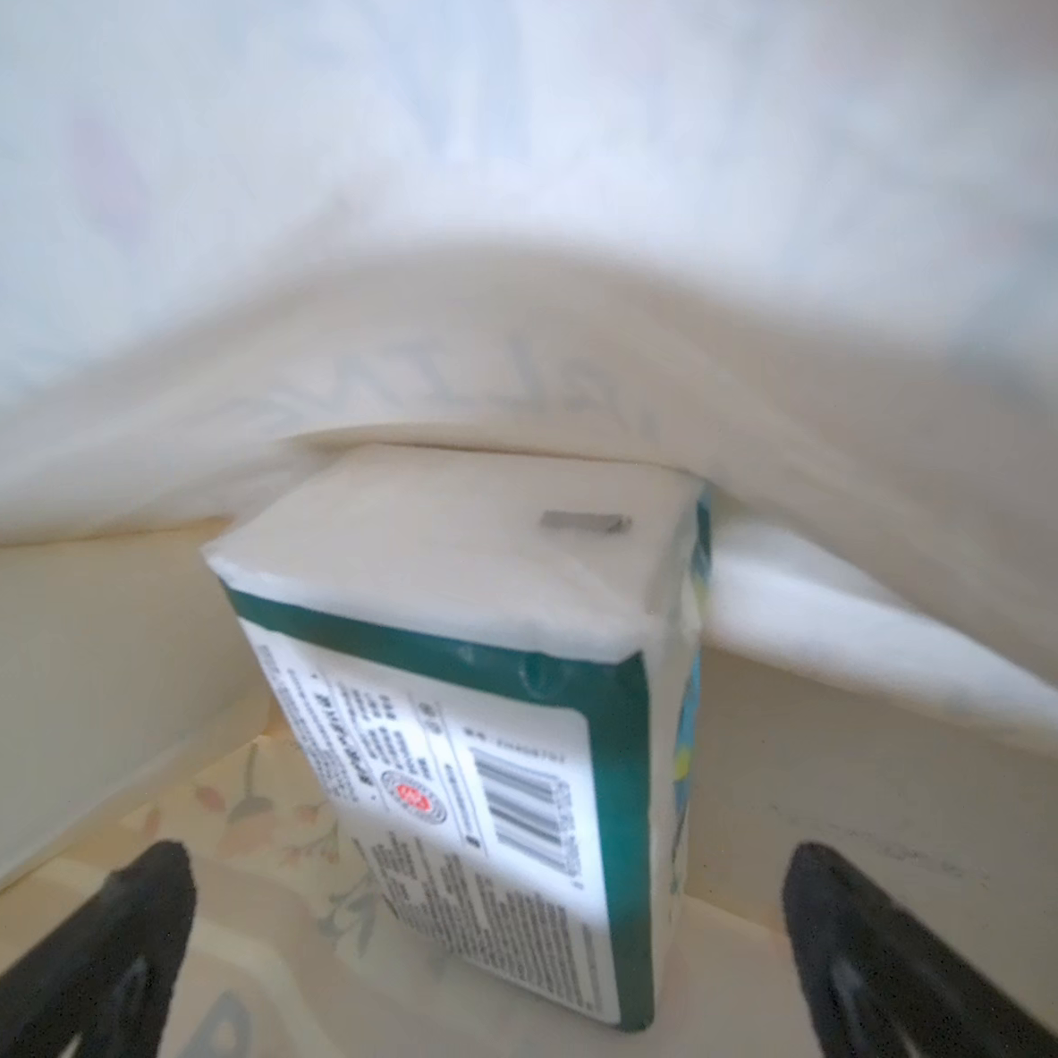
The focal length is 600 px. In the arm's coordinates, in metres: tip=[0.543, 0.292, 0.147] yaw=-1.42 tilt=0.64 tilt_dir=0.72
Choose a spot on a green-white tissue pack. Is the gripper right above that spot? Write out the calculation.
Green-white tissue pack: at (464, 597)
Where the gripper would land: (526, 821)
Gap right in the picture ≈ -0.002 m
Gap up in the picture ≈ 0.040 m
Picture right, in the arm's axes = (cos(yaw), sin(yaw)) = (cos(-1.42), sin(-1.42)) = (0.150, -0.989)
Picture up, in the arm's axes = (-sin(yaw), cos(yaw)) = (0.989, 0.150)
Move = gap right × picture right + gap up × picture up = -0.002 × (0.150, -0.989) + 0.040 × (0.989, 0.150) = (0.039, 0.008) m
Target = tip + move = (0.543, 0.292) + (0.039, 0.008) = (0.582, 0.300) m
Distance to move = √(0.039² + 0.008²) = 0.040 m
Lined up (within 0.02 m)? 0.040 ≥ 0.02, so no
